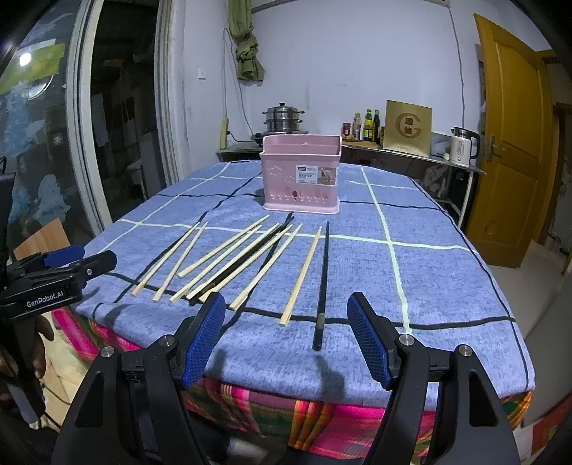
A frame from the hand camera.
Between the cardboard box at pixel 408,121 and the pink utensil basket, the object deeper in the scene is the cardboard box.
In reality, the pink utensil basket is 13.7 centimetres wide.
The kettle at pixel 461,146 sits 90.6 centimetres from the camera.
